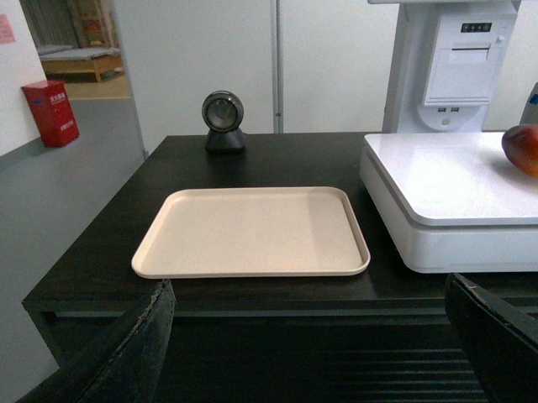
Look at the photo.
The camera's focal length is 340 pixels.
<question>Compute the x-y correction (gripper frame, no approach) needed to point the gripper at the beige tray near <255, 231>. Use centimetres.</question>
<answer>It's 4.0 centimetres left and 21.3 centimetres down.</answer>
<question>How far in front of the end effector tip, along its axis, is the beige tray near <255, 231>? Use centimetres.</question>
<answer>Something like 34.2 centimetres.</answer>
